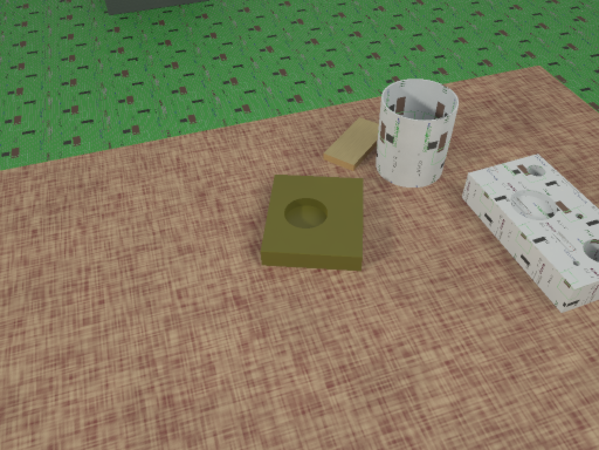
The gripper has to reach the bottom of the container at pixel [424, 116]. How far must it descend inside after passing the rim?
~7.1 centimetres
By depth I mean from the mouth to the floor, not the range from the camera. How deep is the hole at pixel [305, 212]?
~0.9 centimetres
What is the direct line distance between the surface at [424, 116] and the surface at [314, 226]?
~16.0 centimetres
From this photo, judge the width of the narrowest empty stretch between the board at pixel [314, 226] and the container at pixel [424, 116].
~2.8 centimetres
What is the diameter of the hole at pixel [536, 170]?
~1.5 centimetres
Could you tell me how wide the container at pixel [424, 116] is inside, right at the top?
~6.3 centimetres
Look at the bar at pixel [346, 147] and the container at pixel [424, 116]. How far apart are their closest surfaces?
~0.9 centimetres
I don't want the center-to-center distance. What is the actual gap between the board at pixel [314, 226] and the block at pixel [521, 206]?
~8.9 centimetres
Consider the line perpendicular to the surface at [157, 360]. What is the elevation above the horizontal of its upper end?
~90°
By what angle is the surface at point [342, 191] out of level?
~0°
